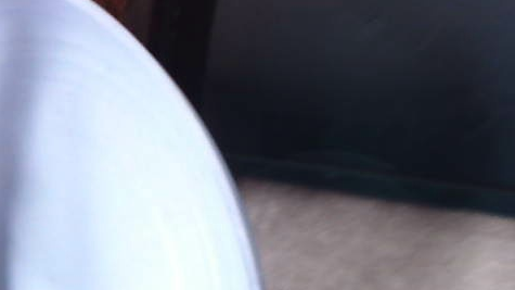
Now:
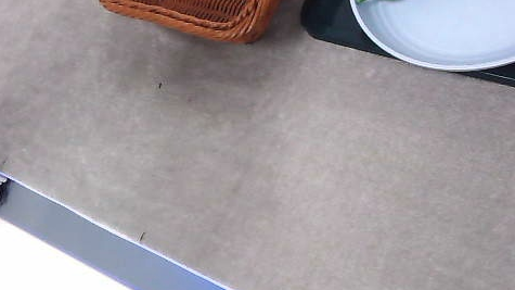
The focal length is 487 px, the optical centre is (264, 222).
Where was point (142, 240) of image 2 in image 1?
out of view
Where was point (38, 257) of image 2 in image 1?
out of view
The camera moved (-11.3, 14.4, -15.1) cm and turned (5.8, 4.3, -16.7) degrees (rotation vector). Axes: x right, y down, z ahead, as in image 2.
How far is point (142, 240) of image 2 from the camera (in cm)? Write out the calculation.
In image 1: out of view, so can't triangulate
Depth by eye ≈ 46.0 cm
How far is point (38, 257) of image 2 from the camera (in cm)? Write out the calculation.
In image 1: out of view, so can't triangulate
Depth by eye ≈ 50.3 cm
